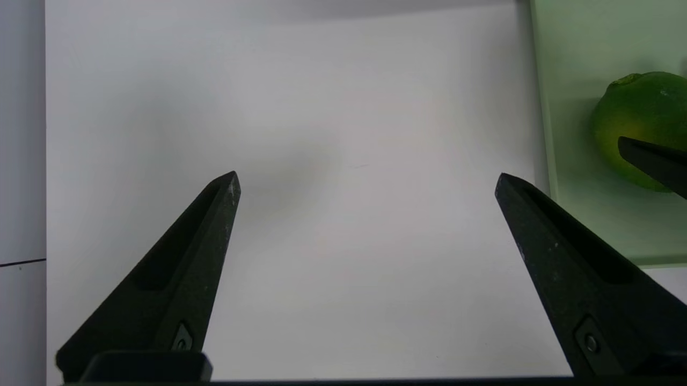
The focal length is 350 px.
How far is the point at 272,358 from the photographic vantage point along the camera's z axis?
28.0cm

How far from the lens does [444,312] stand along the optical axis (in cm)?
27.5

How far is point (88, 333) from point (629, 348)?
0.103 meters

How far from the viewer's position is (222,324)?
0.936 ft

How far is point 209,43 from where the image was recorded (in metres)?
0.307

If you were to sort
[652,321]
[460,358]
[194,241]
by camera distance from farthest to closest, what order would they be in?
[460,358] → [194,241] → [652,321]

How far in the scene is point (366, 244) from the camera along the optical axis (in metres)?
0.283

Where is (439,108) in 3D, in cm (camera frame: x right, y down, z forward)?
(8.0, -7.2, 28.9)

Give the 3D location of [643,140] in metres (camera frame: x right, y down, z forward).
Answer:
(0.195, -0.035, 0.222)

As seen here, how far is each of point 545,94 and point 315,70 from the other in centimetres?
19.0

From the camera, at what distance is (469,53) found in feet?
0.954

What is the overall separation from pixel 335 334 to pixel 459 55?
0.832 feet

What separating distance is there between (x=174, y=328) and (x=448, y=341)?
24.8 centimetres

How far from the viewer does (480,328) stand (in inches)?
10.71

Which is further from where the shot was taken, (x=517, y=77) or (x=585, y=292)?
(x=517, y=77)

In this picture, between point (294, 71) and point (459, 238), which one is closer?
point (459, 238)

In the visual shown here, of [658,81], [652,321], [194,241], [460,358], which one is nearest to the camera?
[652,321]

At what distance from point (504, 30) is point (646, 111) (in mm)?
125

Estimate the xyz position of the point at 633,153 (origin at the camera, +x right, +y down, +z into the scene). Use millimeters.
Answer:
(177, -26, 209)

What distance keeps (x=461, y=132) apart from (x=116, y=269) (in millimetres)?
316

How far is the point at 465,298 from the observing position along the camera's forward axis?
10.81 inches

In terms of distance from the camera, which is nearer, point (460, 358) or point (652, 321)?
point (652, 321)

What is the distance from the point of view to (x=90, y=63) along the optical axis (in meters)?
0.313
